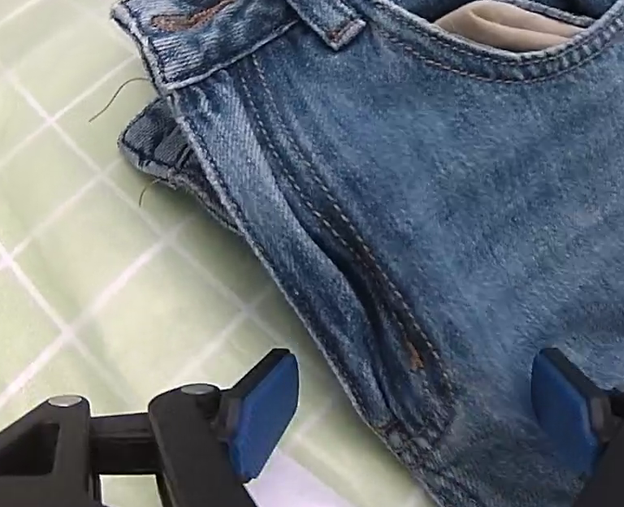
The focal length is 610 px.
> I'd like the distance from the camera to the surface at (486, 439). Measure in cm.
Maybe 14.6 centimeters.
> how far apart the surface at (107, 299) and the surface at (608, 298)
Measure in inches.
It's about 6.3 inches.
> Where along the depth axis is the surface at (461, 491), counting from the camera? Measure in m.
Maybe 0.158 meters.
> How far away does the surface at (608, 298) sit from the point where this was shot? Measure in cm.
The surface at (608, 298) sits about 16.6 centimeters away.
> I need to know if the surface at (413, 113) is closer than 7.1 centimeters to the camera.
no
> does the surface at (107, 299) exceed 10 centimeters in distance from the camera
yes
